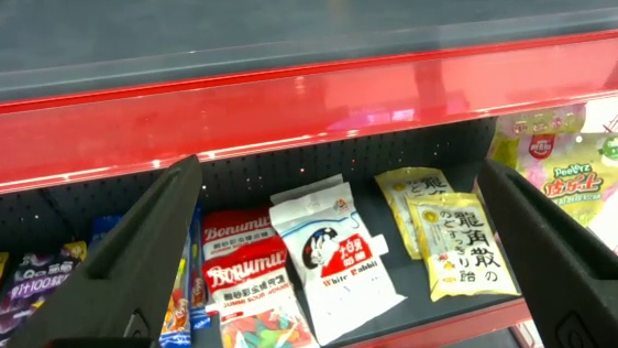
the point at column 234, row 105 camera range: 18.0 centimetres
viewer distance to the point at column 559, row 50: 20.7 centimetres
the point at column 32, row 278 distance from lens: 55.0 centimetres
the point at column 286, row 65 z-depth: 18.1 centimetres
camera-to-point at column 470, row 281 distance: 53.2 centimetres
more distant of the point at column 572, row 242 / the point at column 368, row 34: the point at column 368, row 34
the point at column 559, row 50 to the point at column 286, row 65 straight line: 15.8 centimetres
